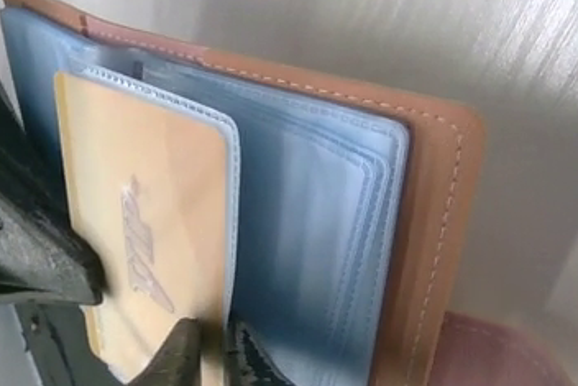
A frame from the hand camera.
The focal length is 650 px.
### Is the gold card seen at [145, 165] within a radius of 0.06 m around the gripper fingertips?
yes

